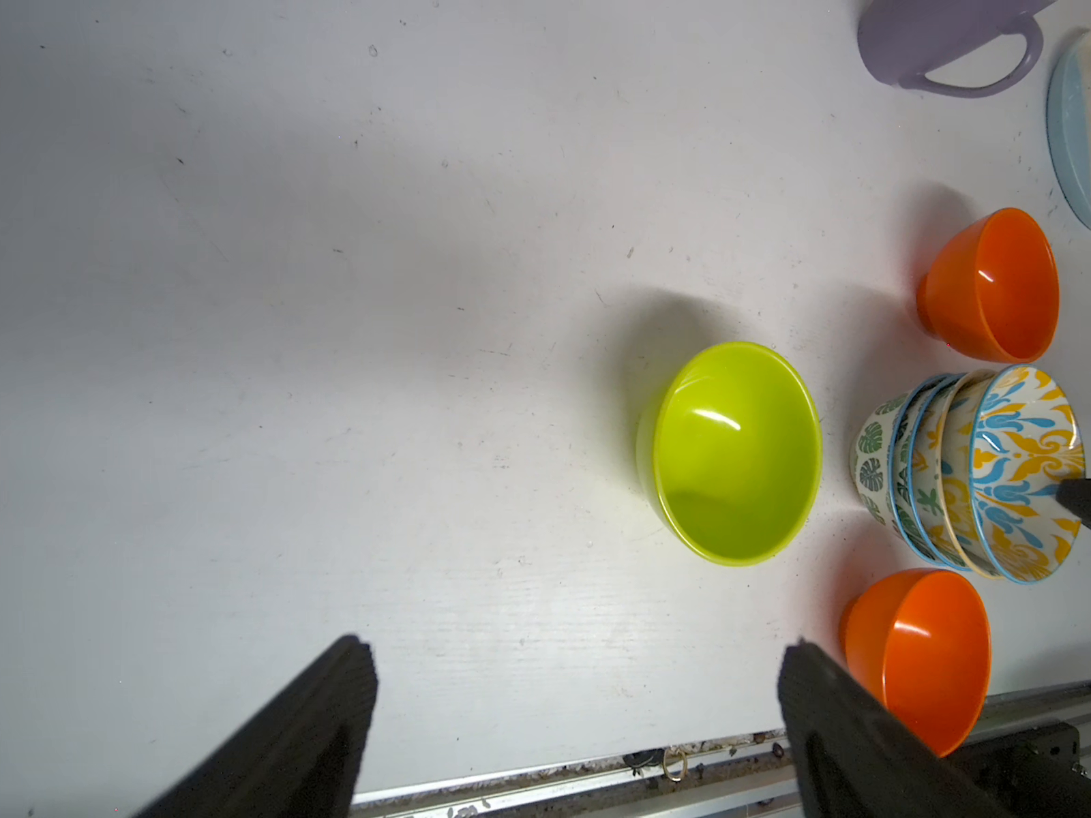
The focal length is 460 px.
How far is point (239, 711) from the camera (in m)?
0.206
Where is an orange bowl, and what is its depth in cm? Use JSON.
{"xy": [914, 628], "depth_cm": 33.8}
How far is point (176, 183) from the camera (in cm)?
20.4
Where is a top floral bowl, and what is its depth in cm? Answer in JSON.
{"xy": [1028, 452], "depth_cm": 29.8}
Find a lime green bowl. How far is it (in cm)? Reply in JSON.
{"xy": [728, 438], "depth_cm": 28.8}
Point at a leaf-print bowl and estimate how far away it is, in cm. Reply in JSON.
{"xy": [905, 433], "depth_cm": 28.9}
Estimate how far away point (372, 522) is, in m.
0.228
